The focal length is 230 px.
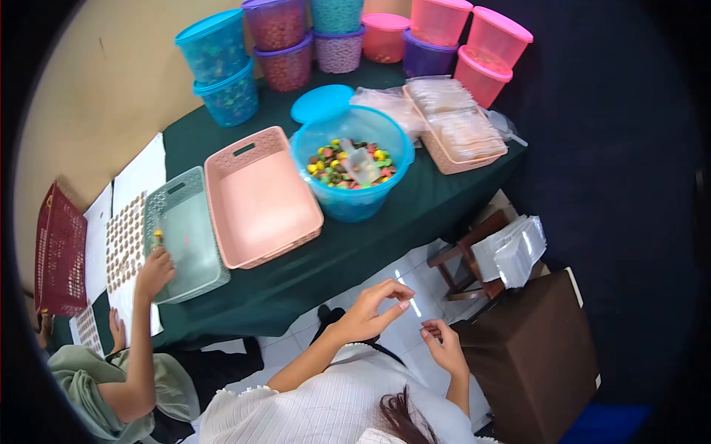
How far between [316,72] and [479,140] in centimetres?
65.2

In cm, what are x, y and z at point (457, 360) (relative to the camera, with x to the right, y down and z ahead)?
(16.6, 25.1, 30.6)

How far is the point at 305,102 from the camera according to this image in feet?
2.076

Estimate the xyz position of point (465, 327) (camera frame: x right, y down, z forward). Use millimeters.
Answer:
(485, 523, 883)

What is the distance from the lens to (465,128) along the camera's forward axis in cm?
54.0

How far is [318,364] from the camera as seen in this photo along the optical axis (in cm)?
27.6

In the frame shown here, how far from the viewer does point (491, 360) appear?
0.655m

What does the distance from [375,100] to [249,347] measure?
134.2cm

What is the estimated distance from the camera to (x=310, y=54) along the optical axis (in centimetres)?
62.8

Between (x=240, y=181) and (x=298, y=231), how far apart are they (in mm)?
227

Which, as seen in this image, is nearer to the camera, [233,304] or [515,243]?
[233,304]

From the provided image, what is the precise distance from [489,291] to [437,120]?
0.675 meters

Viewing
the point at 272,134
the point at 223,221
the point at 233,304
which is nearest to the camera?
the point at 233,304

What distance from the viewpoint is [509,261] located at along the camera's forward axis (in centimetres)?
63.8

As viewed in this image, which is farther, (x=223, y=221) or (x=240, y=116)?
(x=240, y=116)

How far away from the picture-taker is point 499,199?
947mm

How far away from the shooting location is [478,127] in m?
0.546

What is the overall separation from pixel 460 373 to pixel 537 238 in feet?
2.240

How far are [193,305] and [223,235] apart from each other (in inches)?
7.77

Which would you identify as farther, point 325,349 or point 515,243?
point 515,243

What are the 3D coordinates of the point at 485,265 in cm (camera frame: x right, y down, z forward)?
(46.2, 18.9, 74.0)

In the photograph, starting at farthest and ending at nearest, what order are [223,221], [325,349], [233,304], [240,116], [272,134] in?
[240,116]
[272,134]
[223,221]
[233,304]
[325,349]

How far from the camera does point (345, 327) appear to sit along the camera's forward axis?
278 millimetres
